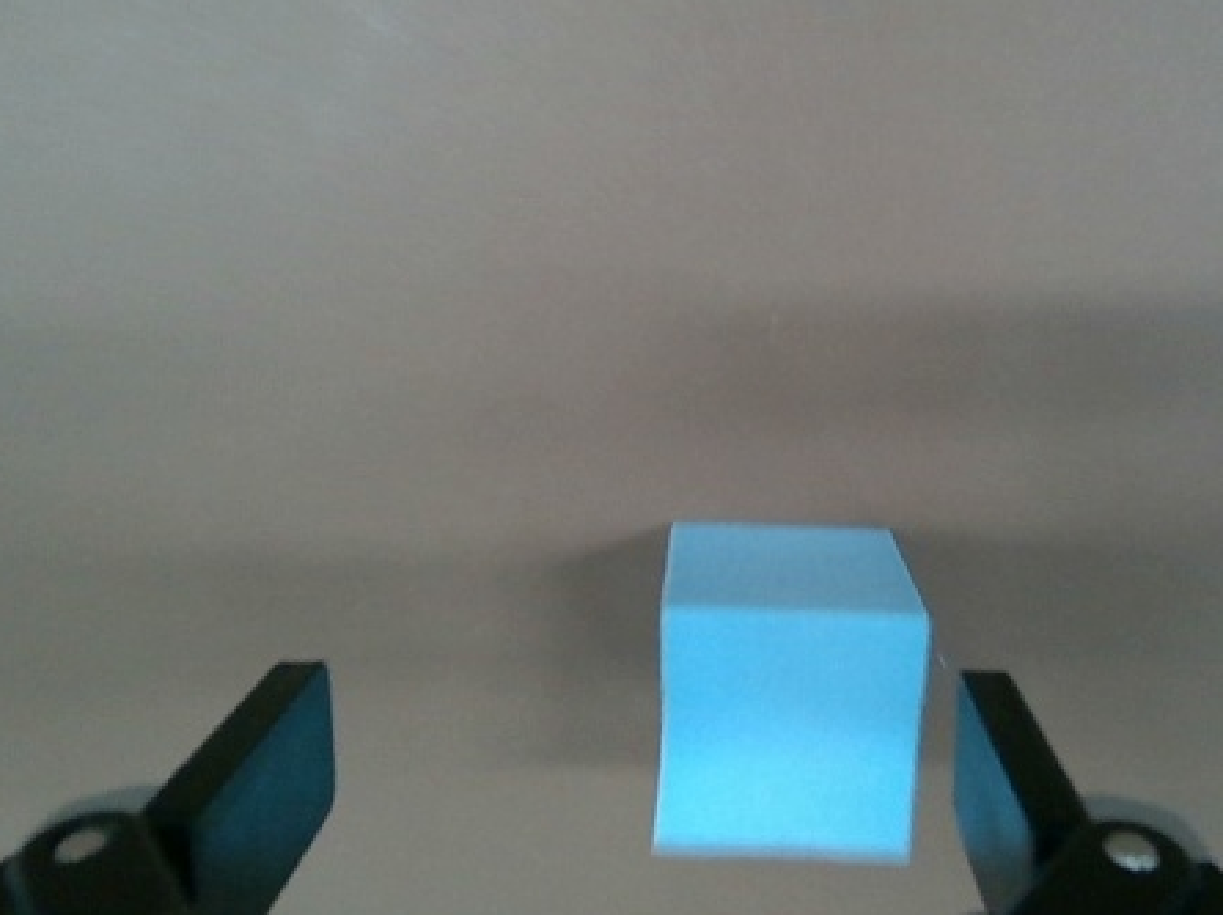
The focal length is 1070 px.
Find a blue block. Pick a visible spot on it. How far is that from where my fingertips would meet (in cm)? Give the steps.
Where the fingertips would meet: at (654, 693), depth ≈ 16.4 cm
Blue block: at (787, 688), depth ≈ 23.9 cm
Forward = object depth - fingertip depth = 23.9 - 16.4 = 7.5 cm
Right of the fingertips ≈ 2.5 cm
Down from the fingertips ≈ 2.6 cm
Distance = √(forward² + right² + down²) = √(7.5² + 2.5² + 2.6²) = 8.3 cm
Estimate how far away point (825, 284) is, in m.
0.286
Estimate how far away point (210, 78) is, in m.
0.275
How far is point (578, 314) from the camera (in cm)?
28.6
